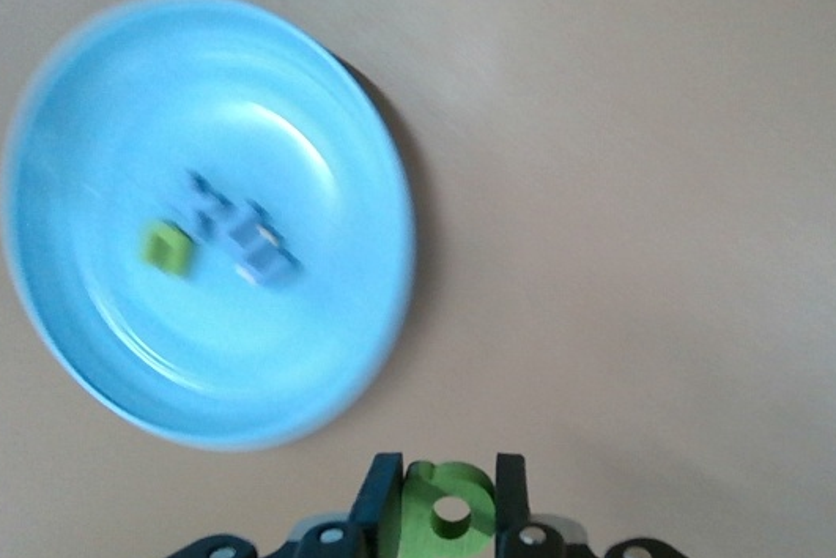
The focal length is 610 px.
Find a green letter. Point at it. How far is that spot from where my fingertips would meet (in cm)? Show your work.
Where the fingertips would meet: at (446, 512), depth ≈ 16.4 cm
Green letter: at (169, 248), depth ≈ 29.3 cm
Ahead = object depth - fingertip depth = 29.3 - 16.4 = 12.9 cm
Right of the fingertips ≈ -14.2 cm
Down from the fingertips ≈ -7.8 cm
Total distance = √(ahead² + right² + down²) = √(12.9² + (-14.2)² + (-7.8)²) = 20.7 cm
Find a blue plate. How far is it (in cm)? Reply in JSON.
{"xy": [103, 103], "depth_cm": 28.1}
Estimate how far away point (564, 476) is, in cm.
28.2
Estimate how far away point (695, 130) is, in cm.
25.1
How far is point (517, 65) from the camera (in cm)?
26.0
